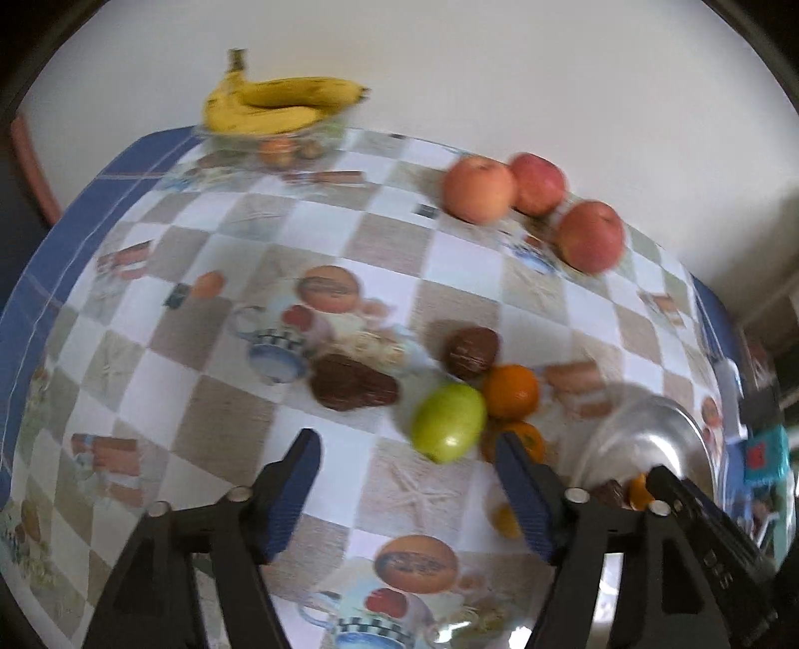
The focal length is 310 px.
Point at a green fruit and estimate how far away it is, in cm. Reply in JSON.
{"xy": [448, 422], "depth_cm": 16.4}
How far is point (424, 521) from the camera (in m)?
0.17
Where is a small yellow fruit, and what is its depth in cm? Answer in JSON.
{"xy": [505, 519], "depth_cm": 16.3}
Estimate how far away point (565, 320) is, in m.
0.24
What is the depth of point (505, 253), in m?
0.27
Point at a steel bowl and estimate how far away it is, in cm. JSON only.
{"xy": [649, 425], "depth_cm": 20.6}
